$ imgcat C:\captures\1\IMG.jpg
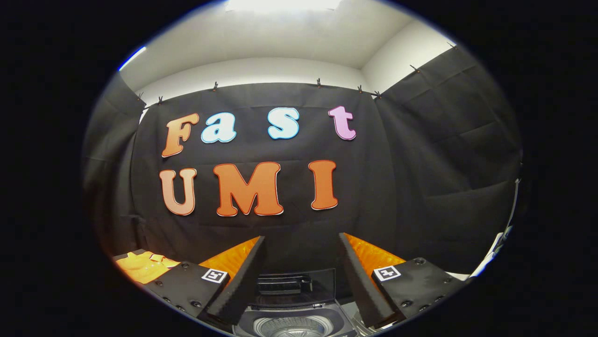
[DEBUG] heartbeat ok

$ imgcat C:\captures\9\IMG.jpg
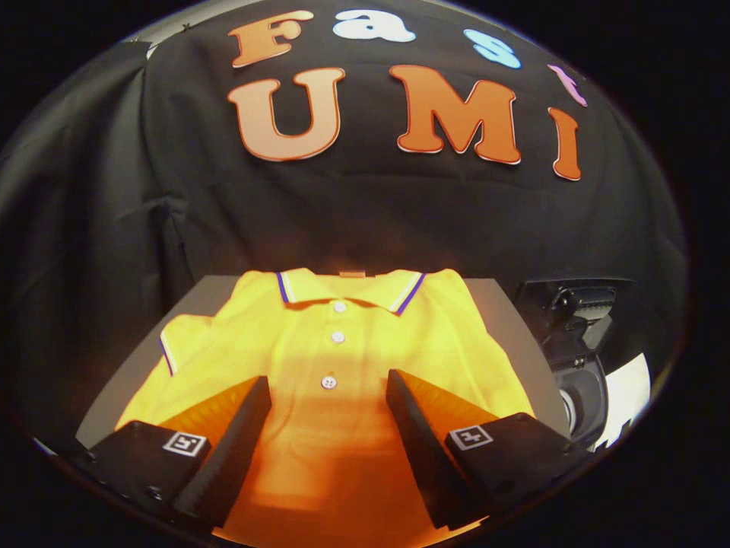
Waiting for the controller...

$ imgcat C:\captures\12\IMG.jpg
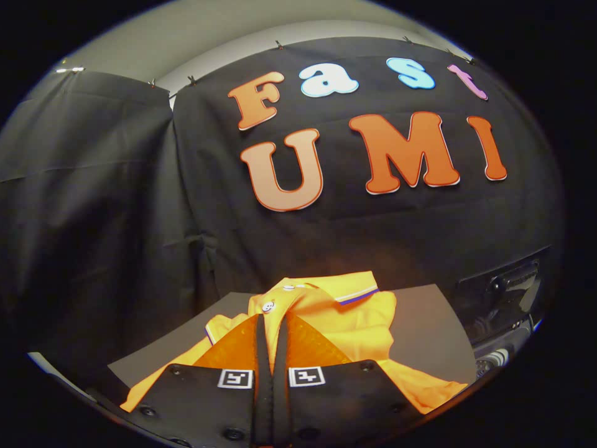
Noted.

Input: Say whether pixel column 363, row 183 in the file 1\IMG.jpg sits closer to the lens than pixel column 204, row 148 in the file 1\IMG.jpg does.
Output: nope
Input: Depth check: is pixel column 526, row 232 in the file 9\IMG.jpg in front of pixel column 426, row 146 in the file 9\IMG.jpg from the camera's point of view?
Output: nope
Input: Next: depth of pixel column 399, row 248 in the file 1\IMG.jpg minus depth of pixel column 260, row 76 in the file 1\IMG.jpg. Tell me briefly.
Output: Around -44.3 centimetres, I think.
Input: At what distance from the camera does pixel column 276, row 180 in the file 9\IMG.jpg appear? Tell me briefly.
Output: It's 59.9 centimetres away.
